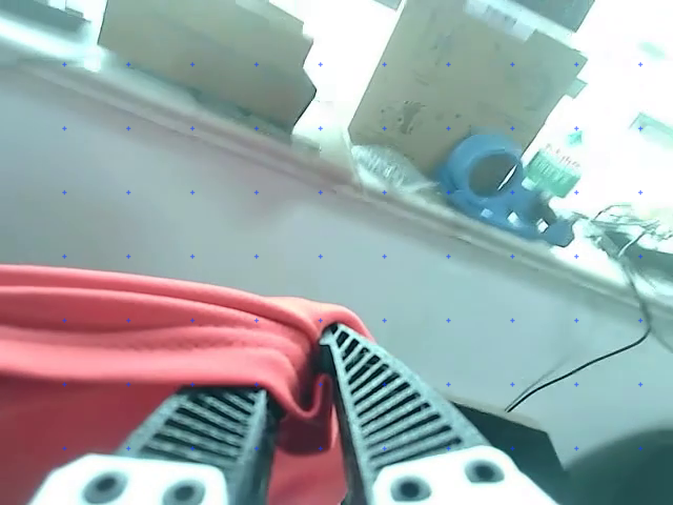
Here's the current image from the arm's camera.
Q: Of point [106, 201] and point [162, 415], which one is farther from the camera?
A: Point [106, 201].
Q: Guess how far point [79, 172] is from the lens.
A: ~54.6 cm.
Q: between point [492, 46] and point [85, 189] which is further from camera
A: Point [492, 46].
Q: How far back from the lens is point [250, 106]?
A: ~57.8 cm.
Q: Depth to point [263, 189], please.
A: ~57.9 cm.
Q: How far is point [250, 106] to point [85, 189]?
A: ~21.5 cm.
